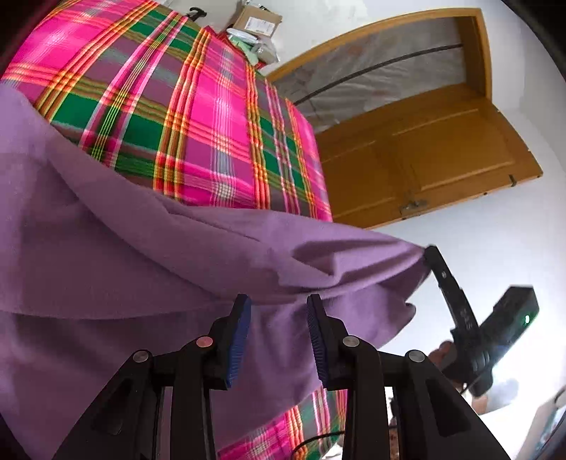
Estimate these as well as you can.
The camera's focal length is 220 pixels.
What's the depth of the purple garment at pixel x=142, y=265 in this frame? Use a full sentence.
The distance between the lens and the purple garment at pixel x=142, y=265 is 11.6 centimetres.

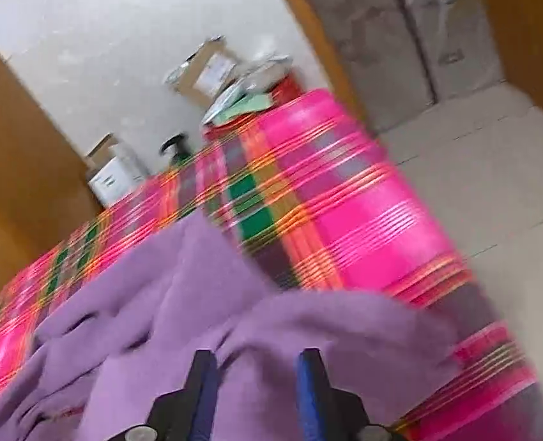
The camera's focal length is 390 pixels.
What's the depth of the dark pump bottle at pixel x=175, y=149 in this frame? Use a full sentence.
The distance between the lens and the dark pump bottle at pixel x=175, y=149 is 142.2 centimetres.

